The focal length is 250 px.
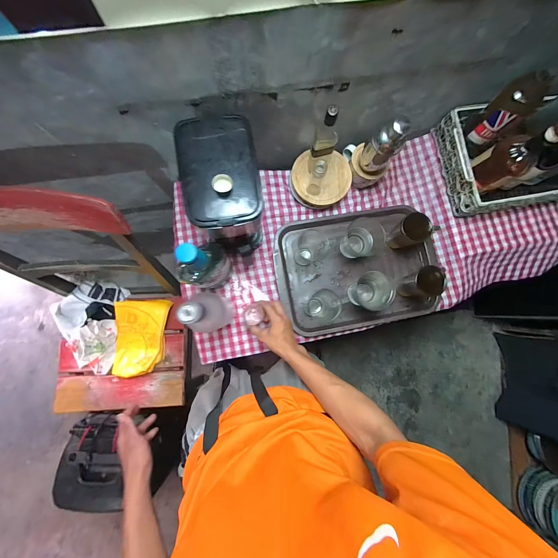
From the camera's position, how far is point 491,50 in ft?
1.610

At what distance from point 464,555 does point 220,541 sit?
0.691 ft

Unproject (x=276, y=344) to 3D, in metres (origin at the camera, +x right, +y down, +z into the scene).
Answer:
(-0.005, 0.140, 0.545)

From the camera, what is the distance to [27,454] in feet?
3.751

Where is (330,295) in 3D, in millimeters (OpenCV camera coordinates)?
(130, 43, 648)

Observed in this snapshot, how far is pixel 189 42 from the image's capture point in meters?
0.371

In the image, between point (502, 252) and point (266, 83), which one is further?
point (502, 252)

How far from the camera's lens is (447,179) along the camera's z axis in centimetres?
66.4

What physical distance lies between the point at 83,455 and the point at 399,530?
3.052 feet

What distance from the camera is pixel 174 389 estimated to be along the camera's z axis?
2.825ft

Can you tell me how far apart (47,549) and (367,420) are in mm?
1649

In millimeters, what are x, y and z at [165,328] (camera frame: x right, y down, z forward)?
(-384, 169, 865)

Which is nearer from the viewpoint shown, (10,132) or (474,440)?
(10,132)

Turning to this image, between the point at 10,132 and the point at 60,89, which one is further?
the point at 10,132

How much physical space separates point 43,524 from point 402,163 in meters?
2.006

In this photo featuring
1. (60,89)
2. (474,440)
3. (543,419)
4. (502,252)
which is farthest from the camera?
(474,440)

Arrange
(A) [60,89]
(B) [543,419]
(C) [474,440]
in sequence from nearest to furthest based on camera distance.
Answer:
1. (A) [60,89]
2. (B) [543,419]
3. (C) [474,440]

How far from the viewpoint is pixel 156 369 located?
86.0cm

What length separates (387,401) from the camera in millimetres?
1303

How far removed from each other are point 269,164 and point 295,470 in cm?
67.7

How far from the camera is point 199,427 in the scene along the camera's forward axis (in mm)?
467

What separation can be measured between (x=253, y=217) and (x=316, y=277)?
0.971 feet

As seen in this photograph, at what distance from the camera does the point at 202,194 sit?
0.429 metres
